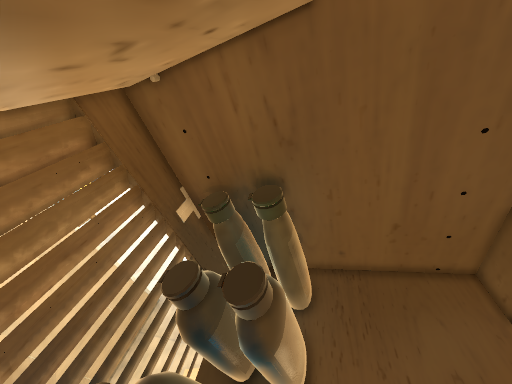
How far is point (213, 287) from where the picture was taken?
0.176 meters

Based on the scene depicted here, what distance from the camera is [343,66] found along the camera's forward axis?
0.493 ft

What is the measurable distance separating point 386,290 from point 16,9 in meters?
0.363

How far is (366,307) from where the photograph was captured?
247mm

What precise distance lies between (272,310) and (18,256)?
0.188m

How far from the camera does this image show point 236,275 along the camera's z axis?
142mm

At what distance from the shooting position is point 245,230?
0.248 meters

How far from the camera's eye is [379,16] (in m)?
0.130

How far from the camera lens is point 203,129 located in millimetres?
212

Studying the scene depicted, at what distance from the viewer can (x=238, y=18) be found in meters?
0.110

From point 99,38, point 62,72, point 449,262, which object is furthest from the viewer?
point 449,262

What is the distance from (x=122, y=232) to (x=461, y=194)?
0.346 meters

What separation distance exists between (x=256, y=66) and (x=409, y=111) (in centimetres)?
13.6

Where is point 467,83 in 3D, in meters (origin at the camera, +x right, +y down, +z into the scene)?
(0.157, -0.081, 0.139)

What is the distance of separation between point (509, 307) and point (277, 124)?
313 mm

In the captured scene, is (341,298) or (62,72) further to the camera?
(341,298)

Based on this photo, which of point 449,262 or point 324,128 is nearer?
point 324,128

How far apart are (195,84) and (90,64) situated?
0.102 m

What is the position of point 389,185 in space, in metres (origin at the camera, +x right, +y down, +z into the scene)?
(0.142, -0.007, 0.199)

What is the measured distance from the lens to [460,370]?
0.182 meters

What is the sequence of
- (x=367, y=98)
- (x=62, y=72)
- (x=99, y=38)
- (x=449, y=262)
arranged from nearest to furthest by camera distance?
1. (x=99, y=38)
2. (x=62, y=72)
3. (x=367, y=98)
4. (x=449, y=262)

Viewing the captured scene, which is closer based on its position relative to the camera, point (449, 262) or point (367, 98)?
point (367, 98)

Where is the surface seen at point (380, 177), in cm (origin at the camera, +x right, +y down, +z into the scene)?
(13.1, -1.5, 19.7)
